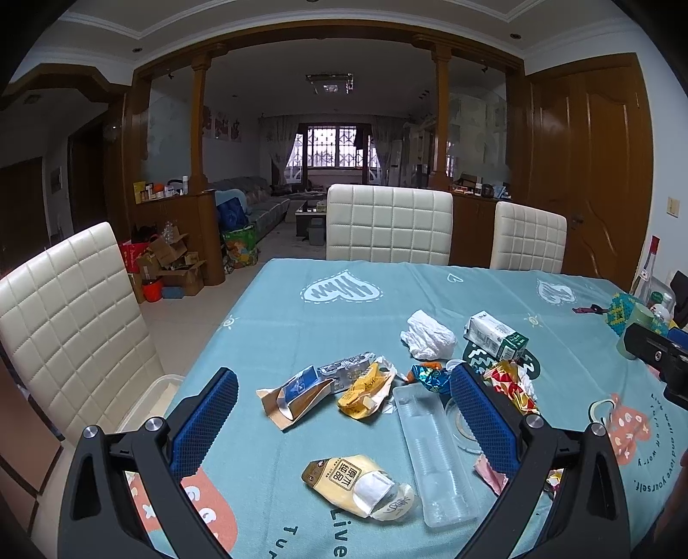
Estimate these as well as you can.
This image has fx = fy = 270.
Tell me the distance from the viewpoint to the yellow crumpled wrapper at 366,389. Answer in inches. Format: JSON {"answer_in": 11.5}
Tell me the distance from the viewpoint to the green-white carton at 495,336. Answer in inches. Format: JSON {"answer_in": 14.0}
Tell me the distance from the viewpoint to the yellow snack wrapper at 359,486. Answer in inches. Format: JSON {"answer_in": 6.6}
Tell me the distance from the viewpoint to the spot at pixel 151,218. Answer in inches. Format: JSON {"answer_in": 75.7}
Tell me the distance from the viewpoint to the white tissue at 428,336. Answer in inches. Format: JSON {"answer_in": 14.3}
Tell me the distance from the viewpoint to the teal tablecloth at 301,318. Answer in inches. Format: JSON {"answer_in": 18.0}
